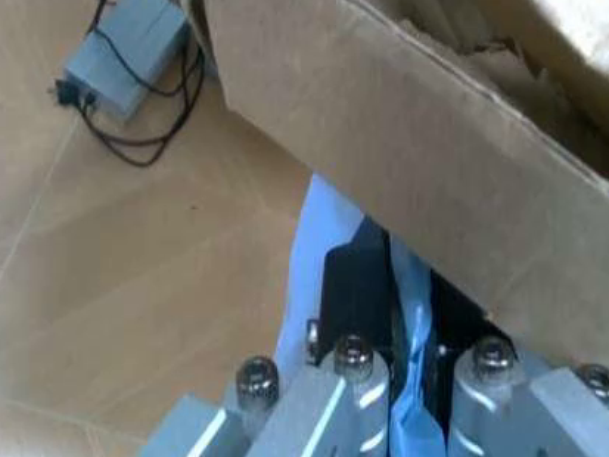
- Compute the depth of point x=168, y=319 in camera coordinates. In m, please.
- 0.891m
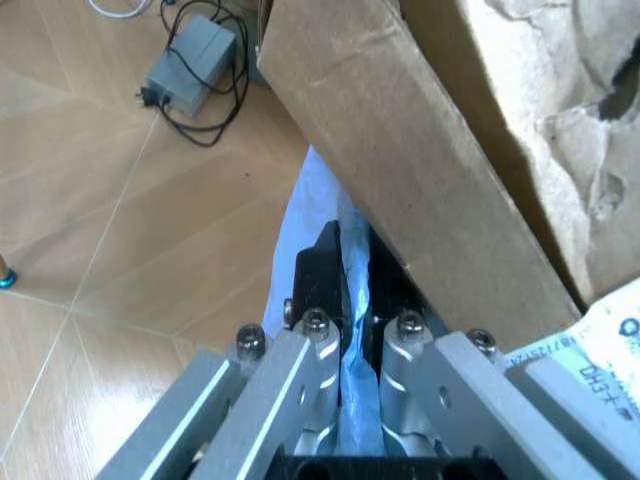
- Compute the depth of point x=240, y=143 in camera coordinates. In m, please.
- 0.858m
